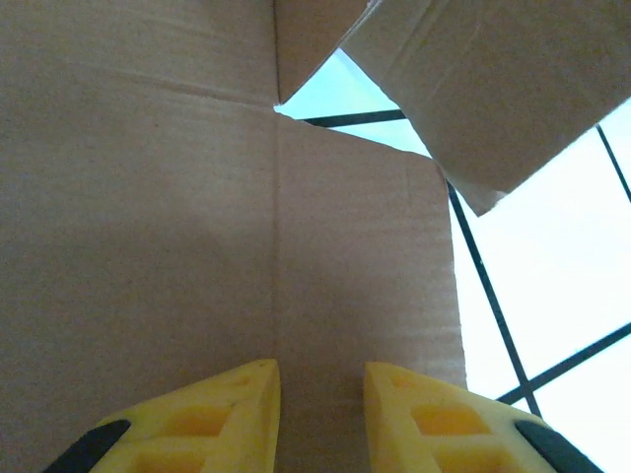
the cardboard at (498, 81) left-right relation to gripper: right
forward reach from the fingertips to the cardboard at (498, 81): 4.0 cm
